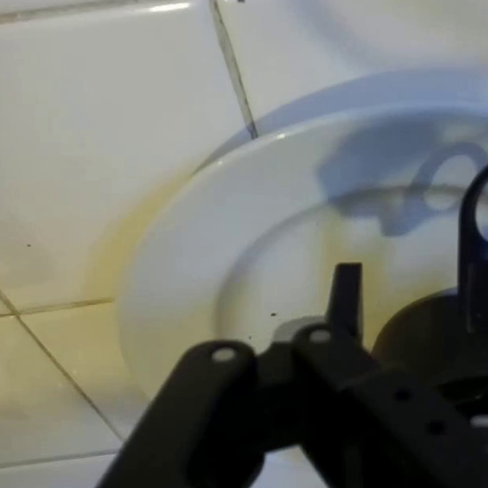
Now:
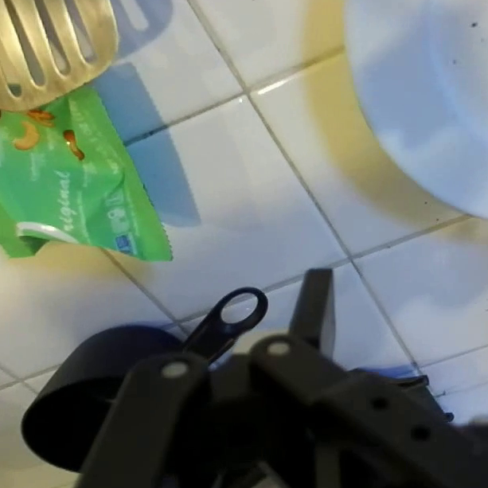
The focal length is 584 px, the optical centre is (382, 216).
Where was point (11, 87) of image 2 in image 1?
out of view
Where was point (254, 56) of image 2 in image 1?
[26, 288]
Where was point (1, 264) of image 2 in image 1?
out of view
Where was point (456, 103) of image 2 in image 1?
hidden
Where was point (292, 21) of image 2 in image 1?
[74, 269]
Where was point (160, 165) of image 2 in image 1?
out of view
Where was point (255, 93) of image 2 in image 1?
[25, 317]
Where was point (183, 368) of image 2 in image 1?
on the gripper
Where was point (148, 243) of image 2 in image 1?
out of view
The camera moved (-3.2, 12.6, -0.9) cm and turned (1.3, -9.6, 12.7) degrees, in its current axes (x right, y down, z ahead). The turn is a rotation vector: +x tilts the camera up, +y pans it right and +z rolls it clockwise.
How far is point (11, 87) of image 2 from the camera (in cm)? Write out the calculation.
In image 1: out of view, so can't triangulate
Depth by eye: about 22.2 cm
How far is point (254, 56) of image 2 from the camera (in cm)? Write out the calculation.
In image 1: (26, 288)
Lens distortion: small
Without the rotation = (26, 288) rotated by (-1.3, 9.6, -12.7) degrees = (170, 356)
Parallax in y = 356 - 56 = 300 px
Pixels from centre = 356 - 216 = 140 px
Depth = (focal length * move down - pixels from centre * move ahead) / parallax = (584 * 12.6 - 140 * (-0.9)) / 300 = (7358.4 - (-126)) / 300 = 7484.4 / 300 = 24.9 cm
